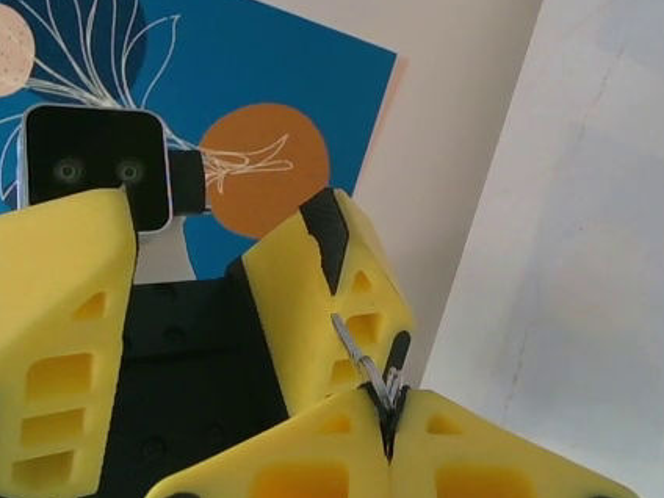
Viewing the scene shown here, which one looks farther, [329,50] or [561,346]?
[329,50]

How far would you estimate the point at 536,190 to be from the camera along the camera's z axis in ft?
1.835

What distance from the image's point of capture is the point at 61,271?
10.6cm

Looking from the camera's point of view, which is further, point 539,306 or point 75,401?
point 539,306

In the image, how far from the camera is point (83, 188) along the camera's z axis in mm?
193

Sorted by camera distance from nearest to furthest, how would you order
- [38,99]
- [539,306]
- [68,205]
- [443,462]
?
1. [443,462]
2. [68,205]
3. [539,306]
4. [38,99]

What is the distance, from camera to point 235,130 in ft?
2.366

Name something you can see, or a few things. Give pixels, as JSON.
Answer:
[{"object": "key", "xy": [368, 367]}]

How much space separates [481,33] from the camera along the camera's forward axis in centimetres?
74.6

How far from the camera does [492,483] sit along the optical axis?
73mm

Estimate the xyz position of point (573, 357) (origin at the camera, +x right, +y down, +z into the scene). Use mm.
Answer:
(173, 78, 433)

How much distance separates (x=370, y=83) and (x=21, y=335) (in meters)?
0.675

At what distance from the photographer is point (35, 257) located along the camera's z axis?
109 millimetres

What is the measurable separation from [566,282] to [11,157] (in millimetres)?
589

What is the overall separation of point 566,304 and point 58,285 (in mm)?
421

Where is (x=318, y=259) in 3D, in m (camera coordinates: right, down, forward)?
(-0.003, 0.002, 0.142)

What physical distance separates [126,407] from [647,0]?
1.592 feet

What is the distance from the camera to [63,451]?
123mm
